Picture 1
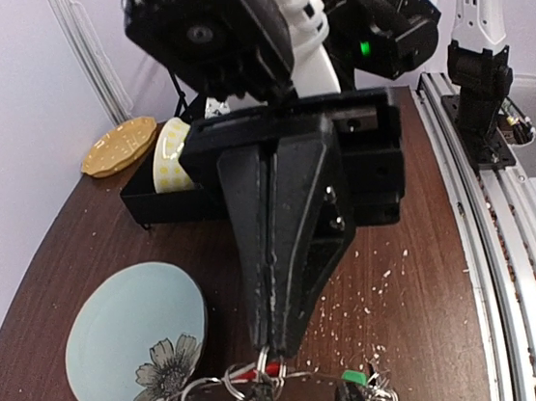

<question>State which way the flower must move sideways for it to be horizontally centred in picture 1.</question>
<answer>right</answer>
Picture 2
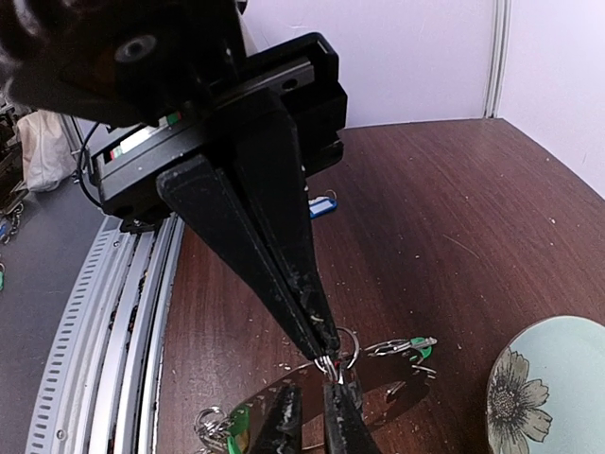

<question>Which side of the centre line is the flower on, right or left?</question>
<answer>right</answer>
